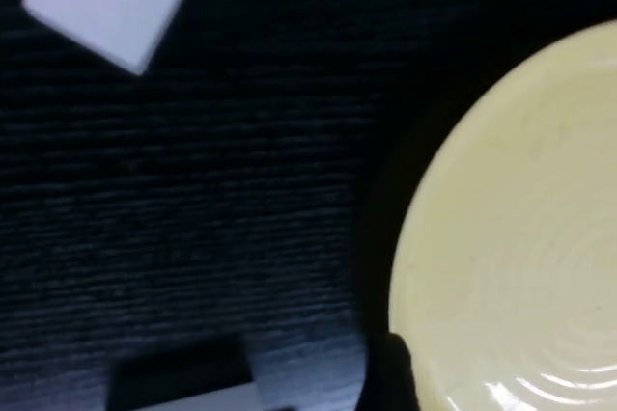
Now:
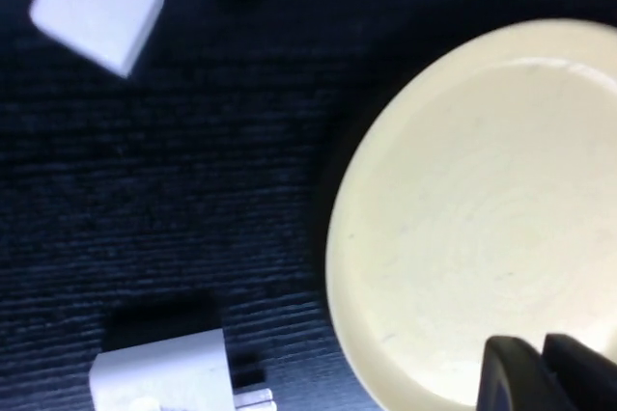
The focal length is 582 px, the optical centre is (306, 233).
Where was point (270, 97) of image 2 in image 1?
[315, 101]
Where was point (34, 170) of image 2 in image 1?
[22, 191]
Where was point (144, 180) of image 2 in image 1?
[160, 203]
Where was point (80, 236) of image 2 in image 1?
[80, 273]
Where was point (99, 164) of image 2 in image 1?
[105, 183]
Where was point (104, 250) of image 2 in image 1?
[110, 289]
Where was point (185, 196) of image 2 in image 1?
[211, 221]
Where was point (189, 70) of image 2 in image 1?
[218, 67]
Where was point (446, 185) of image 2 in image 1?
[517, 206]
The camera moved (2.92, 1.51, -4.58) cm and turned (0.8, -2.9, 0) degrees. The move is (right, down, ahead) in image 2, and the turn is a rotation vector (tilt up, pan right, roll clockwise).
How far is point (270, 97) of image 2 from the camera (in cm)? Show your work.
In image 1: (315, 101)
Lens distortion: small
With the camera's turn undone = (315, 101) rotated by (-0.8, 2.9, 0) degrees = (344, 109)
Disparity in x = 344 - 270 = 74 px
Pixels from centre = 344 - 306 = 38 px
Depth = (focal length * move right - pixels from centre * move ahead) / disparity = (582 * 2.92 - 38 * (-4.58)) / 74 = (1699.44 - (-174.04)) / 74 = 1873.48 / 74 = 25.3 cm
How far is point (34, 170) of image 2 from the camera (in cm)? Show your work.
In image 1: (22, 191)
Lens distortion: small
With the camera's turn undone = (22, 191) rotated by (-0.8, 2.9, 0) degrees = (58, 200)
Disparity in y = 200 - 170 = 30 px
Pixels from centre = 200 - 233 = -33 px
Depth = (focal length * move down - pixels from centre * move ahead) / disparity = (582 * 1.51 - (-33) * (-4.58)) / 30 = (878.82 - 151.14) / 30 = 727.68 / 30 = 24.3 cm
